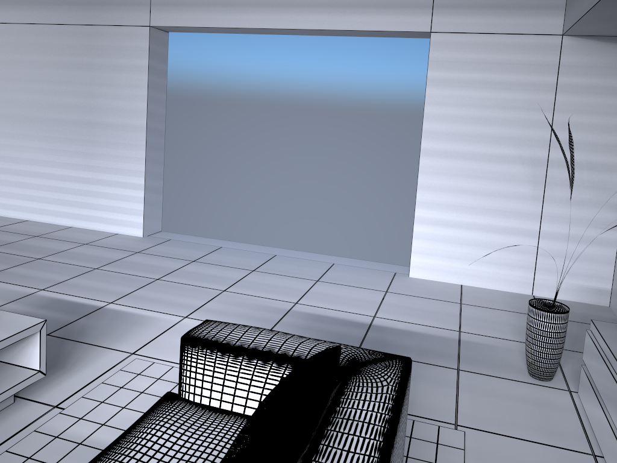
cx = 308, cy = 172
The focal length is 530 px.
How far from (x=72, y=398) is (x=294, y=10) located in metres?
3.72

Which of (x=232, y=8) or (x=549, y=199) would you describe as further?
(x=232, y=8)

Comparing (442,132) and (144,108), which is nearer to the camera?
(442,132)

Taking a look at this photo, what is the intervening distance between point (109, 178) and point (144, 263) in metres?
1.42

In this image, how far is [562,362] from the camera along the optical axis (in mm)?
3332

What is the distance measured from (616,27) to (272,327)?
330cm

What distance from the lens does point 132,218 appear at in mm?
5731

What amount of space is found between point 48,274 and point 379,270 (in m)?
2.89

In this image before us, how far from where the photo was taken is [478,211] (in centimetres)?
470

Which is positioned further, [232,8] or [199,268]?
[232,8]

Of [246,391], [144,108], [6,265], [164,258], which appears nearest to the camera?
[246,391]

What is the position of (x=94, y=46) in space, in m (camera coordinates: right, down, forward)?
(-2.29, -1.35, 5.68)

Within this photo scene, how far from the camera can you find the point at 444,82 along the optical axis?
468cm

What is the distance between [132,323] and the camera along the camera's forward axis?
3.49m

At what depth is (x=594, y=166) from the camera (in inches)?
173

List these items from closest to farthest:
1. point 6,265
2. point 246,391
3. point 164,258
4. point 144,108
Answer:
point 246,391 → point 6,265 → point 164,258 → point 144,108

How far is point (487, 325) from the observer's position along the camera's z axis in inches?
152

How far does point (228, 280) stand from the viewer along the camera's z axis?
448cm

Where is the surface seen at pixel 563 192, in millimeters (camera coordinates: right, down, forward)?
(2154, 165, 4484)

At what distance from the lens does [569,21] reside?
13.6ft

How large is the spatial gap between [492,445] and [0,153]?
5.97 m

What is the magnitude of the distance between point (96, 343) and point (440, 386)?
6.58ft

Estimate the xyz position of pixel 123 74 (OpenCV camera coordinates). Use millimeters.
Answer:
(-1956, -1034, 5606)
